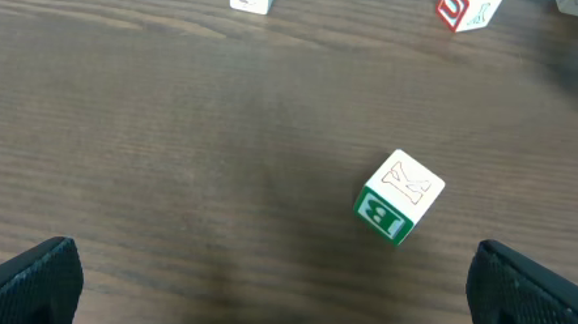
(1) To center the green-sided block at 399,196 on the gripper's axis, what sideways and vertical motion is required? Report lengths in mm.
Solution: Right: 62 mm / down: 54 mm.
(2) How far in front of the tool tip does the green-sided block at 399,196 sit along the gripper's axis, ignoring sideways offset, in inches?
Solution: Approximately 3.7 in.
